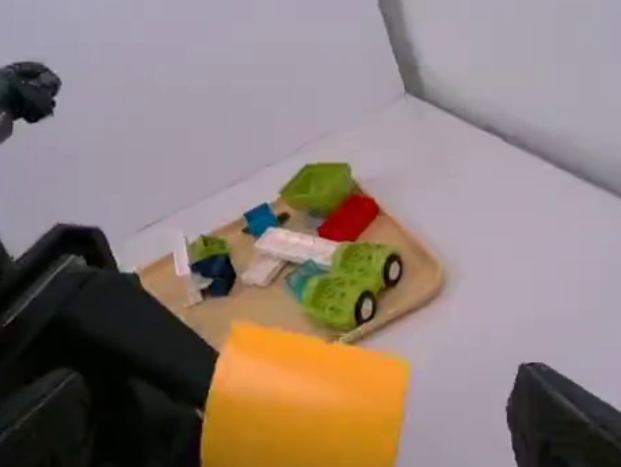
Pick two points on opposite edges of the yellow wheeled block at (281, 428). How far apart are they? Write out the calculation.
Actual size ≈ 3.1 cm
Edge pixels: (204, 416), (396, 448)
Size in the image = √((396 − 204)² + (448 − 416)²) = 195 px
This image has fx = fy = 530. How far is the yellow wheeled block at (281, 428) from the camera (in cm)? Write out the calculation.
Depth = focal length × actual size / size in the image = 530 × 3.1 / 195 = 8.4 cm
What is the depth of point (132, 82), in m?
0.70
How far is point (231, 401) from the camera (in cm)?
8.6
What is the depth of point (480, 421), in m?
0.35
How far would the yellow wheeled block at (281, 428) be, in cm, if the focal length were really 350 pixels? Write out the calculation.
Depth = focal length × actual size / size in the image = 350 × 3.1 / 195 = 5.6 cm
